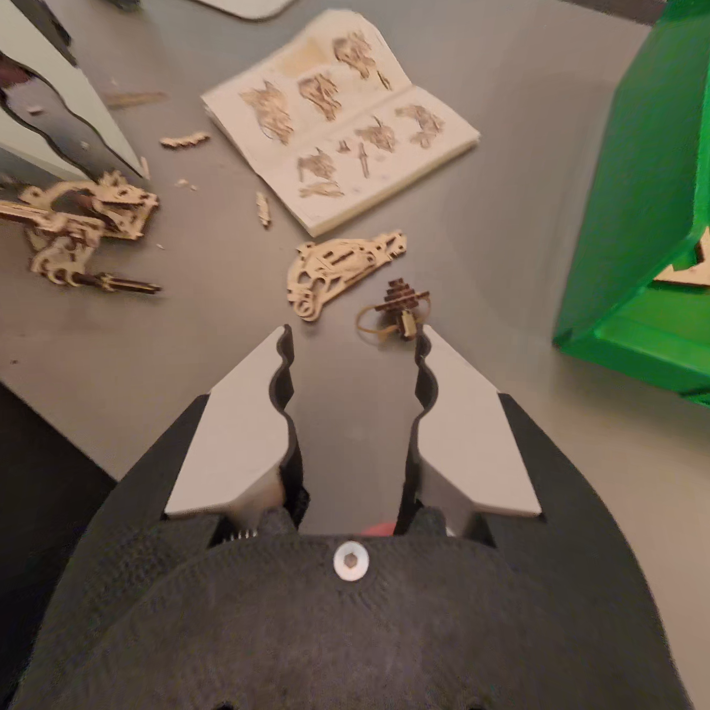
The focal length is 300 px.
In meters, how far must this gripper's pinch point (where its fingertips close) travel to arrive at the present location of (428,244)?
0.11

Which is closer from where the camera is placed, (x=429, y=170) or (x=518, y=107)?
(x=429, y=170)

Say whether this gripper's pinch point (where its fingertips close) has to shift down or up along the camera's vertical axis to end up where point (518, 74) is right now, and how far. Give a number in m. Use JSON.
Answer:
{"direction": "up", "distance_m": 0.239}

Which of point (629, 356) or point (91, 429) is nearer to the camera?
point (629, 356)

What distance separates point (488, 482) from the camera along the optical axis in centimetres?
6.6

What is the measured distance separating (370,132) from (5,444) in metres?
0.34

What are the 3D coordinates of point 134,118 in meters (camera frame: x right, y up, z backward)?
(-0.201, 0.216, -0.272)

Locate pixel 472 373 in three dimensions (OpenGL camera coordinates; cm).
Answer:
(3.9, -0.6, -10.0)

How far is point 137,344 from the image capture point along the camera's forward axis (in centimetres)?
20.3

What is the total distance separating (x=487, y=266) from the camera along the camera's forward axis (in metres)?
0.21

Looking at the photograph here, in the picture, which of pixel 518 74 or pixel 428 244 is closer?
pixel 428 244

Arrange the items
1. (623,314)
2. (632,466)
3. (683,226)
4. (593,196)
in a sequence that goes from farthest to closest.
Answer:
1. (593,196)
2. (623,314)
3. (632,466)
4. (683,226)

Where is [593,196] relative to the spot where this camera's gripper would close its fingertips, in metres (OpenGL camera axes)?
(0.174, 0.101, -0.065)

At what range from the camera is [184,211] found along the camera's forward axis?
23.8 cm

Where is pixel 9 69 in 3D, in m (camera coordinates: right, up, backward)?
(-0.236, 0.195, -0.204)

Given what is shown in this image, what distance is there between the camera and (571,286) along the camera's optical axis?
19.5 cm

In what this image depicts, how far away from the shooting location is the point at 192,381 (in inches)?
7.63

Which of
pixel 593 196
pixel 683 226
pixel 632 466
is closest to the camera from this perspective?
pixel 683 226

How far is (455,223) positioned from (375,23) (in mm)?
256

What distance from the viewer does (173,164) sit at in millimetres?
254

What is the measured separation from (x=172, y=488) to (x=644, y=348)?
0.621 ft

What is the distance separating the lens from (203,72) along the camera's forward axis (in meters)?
0.29

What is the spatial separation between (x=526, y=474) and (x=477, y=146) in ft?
0.90

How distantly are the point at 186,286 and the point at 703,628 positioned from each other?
351 mm

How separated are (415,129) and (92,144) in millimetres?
283

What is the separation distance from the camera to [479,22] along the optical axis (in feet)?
0.97

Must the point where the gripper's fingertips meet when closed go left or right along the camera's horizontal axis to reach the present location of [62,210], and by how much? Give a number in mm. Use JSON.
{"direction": "left", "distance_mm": 233}
